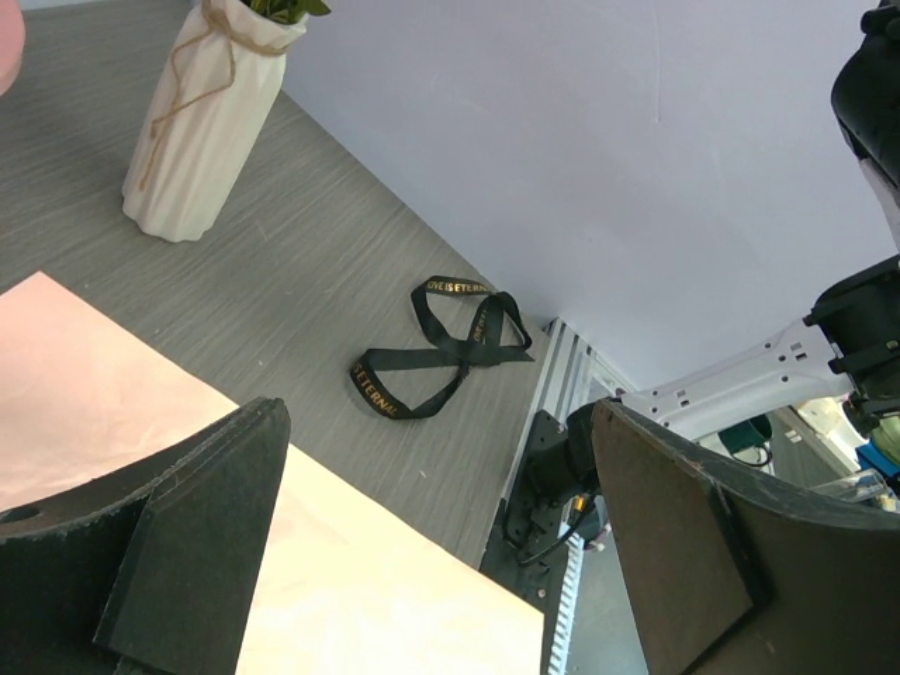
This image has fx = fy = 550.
- If the camera were rotated 180 degrees about its viewing axis, would the vase appear to the left of the gripper?
- no
- To back off from the vase, should the gripper head left or right in the camera's view?
- right
